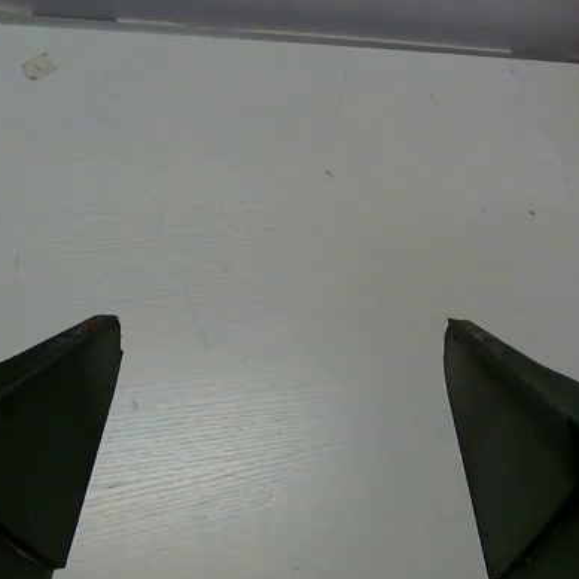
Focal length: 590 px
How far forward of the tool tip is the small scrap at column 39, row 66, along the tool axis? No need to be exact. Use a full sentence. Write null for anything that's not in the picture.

The approach depth from the fingertips to the small scrap at column 39, row 66 is about 36 cm.

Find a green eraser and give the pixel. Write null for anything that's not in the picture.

null

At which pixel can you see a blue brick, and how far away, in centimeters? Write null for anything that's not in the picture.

null

